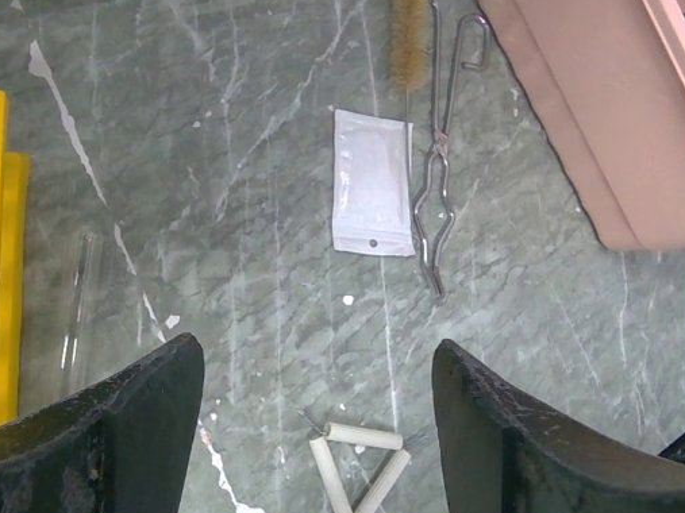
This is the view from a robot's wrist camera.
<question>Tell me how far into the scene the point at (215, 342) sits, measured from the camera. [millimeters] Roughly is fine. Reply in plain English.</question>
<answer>The point at (215, 342) sits about 343mm away.</answer>
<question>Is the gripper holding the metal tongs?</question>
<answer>No, the tongs are lying on the surface outside the jaws.</answer>
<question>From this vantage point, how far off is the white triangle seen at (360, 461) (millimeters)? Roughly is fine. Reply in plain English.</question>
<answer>Its depth is about 366mm.</answer>
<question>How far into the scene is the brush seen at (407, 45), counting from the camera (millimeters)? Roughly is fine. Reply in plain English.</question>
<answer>Depth: 437mm.</answer>
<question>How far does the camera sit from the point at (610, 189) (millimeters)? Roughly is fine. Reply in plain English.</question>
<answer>Its depth is about 442mm.</answer>
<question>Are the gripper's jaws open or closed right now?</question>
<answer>Open</answer>
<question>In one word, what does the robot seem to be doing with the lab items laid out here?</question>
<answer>Sorting</answer>
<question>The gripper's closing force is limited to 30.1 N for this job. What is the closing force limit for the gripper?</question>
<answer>30.1 N</answer>
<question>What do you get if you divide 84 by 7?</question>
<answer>12</answer>
